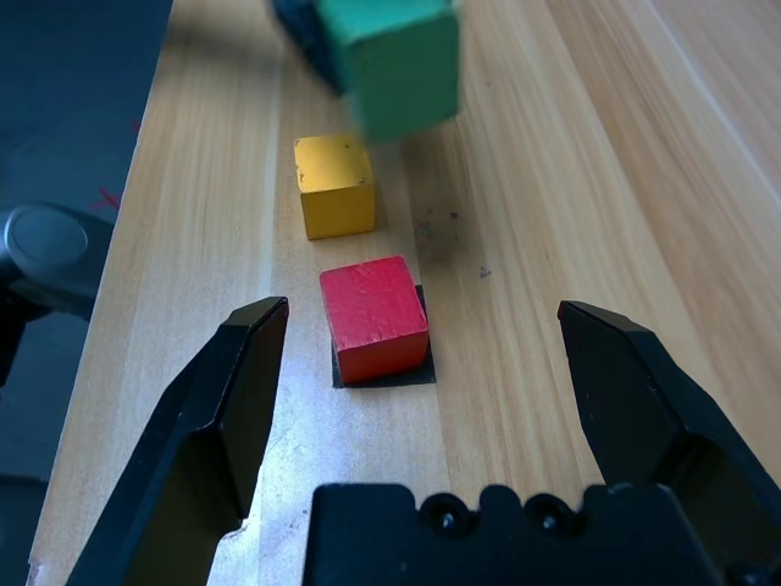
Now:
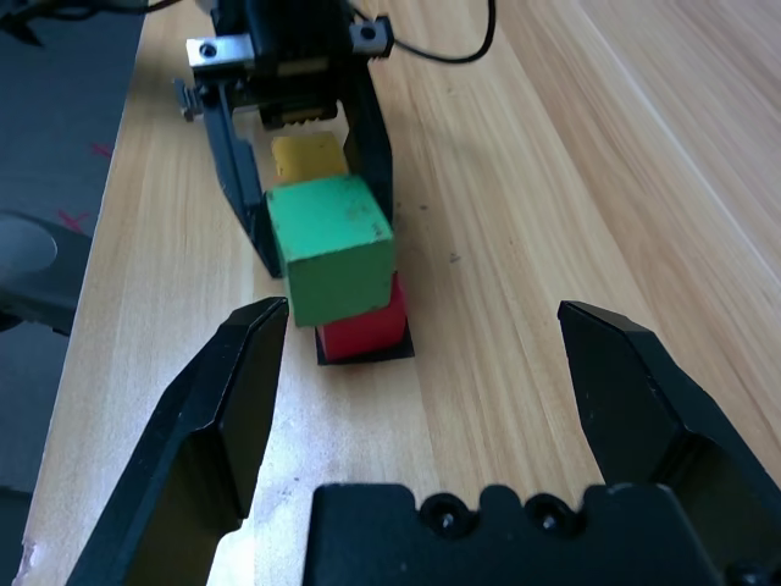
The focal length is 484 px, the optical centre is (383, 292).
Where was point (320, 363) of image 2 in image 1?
[335, 385]
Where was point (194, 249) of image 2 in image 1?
[211, 255]
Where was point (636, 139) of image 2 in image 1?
[694, 140]
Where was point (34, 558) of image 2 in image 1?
[39, 579]
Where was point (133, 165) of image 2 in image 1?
[154, 163]
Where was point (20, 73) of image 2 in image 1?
[65, 50]
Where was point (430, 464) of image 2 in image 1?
hidden
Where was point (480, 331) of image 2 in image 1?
[508, 356]
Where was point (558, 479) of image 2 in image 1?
hidden
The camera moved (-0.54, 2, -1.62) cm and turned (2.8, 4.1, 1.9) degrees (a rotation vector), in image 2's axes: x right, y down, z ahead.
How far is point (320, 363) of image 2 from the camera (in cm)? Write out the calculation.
Same point in image 1: (335, 385)
Lens distortion: small
Corrected for the turn = (335, 385) rotated by (-2.8, -4.1, -1.9) degrees = (303, 413)
Disparity in y = 413 - 363 = 50 px
Pixels from centre = 413 - 292 = 121 px
Depth = (focal length * move down - pixels from centre * move ahead) / disparity = (484 * 2 - 121 * (-1.62)) / 50 = (968 - (-196.02)) / 50 = 1164.02 / 50 = 23.3 cm
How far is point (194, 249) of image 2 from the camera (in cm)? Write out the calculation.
Same point in image 1: (211, 255)
Lens distortion: small
Corrected for the turn = (211, 255) rotated by (-2.8, -4.1, -1.9) degrees = (171, 284)
Disparity in y = 284 - 249 = 35 px
Pixels from centre = 284 - 292 = -8 px
Depth = (focal length * move down - pixels from centre * move ahead) / disparity = (484 * 2 - (-8) * (-1.62)) / 35 = (968 - 12.96) / 35 = 955.04 / 35 = 27.3 cm
